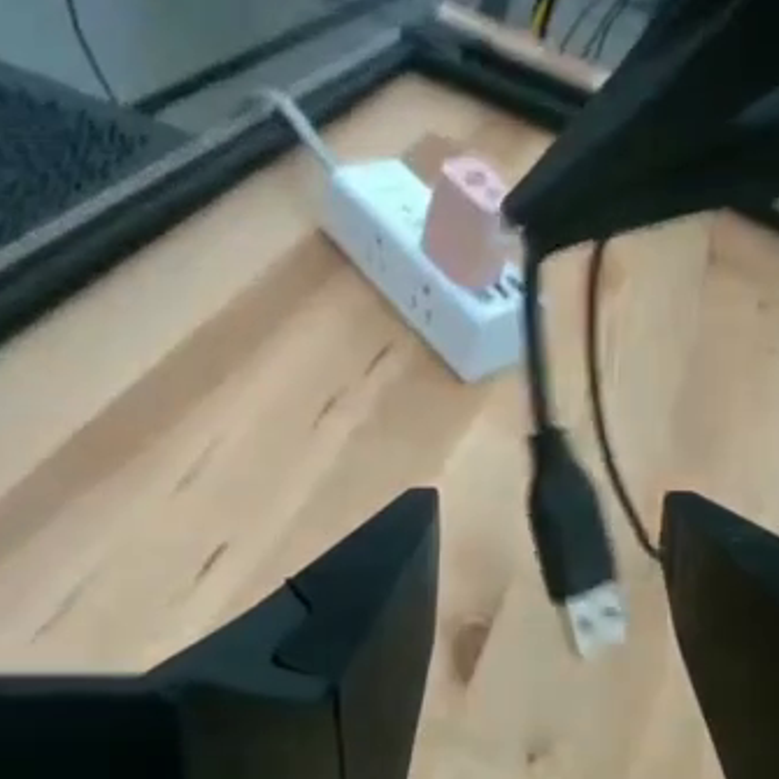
Query: Is the pink charger positioned less than 17 inches from the arm's fingertips?
a. Yes b. No
Result: a
